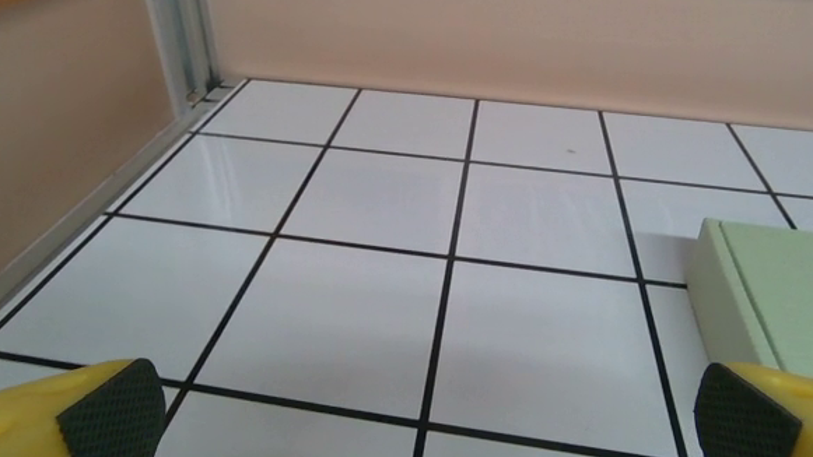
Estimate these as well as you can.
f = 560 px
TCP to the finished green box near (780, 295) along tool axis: 112 mm
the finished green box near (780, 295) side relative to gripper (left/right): Right
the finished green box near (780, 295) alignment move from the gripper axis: Right: 144 mm, then down: 67 mm
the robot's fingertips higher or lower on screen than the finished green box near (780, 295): Lower
